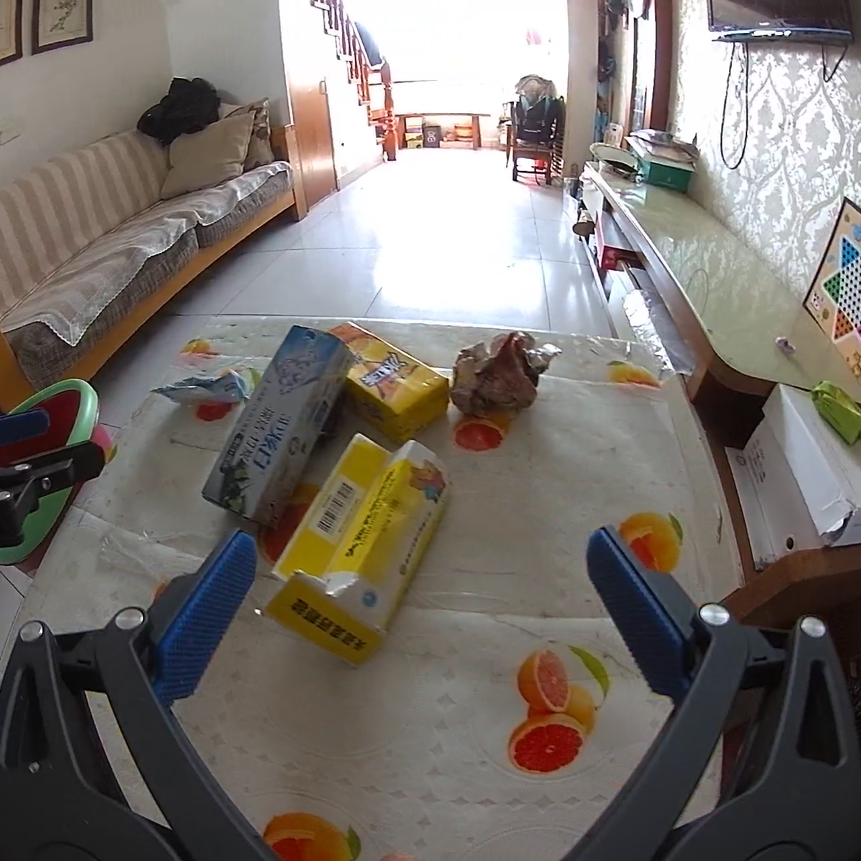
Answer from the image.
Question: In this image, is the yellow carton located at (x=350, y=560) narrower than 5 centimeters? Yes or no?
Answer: no

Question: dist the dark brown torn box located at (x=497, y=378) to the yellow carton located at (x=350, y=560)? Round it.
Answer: Just about 19 centimeters.

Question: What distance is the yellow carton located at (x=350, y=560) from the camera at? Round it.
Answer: It's roughly 21 centimeters from the lens.

